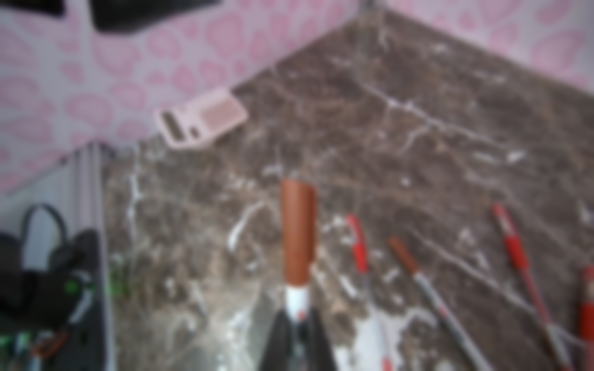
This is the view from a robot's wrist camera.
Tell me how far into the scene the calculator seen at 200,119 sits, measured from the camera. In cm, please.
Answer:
about 38.9 cm
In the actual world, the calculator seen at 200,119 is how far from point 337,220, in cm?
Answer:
about 30.4 cm
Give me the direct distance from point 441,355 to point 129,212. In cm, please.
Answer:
about 45.6 cm
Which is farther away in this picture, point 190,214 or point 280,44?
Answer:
point 280,44
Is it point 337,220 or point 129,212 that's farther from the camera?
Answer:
point 129,212
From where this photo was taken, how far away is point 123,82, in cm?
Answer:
about 41.7 cm
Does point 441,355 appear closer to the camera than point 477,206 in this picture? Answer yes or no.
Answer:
yes
